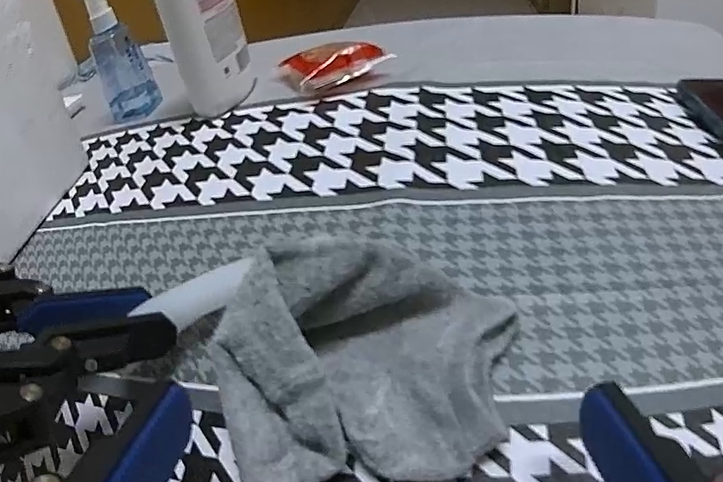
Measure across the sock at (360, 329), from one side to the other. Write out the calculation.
Real size ≈ 7.6 cm
Edge pixels: (352, 234), (372, 472)
Size in pixels = √((372 - 352)² + (472 - 234)²) = 239 px
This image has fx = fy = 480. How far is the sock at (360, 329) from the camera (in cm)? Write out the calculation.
Depth = focal length · real size / size in pixels = 480 · 7.6 / 239 = 15.3 cm
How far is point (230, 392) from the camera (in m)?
0.139
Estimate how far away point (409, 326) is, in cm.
17.1
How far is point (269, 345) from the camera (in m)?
0.135
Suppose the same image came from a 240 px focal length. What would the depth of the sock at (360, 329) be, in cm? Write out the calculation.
Depth = focal length · real size / size in pixels = 240 · 7.6 / 239 = 7.6 cm
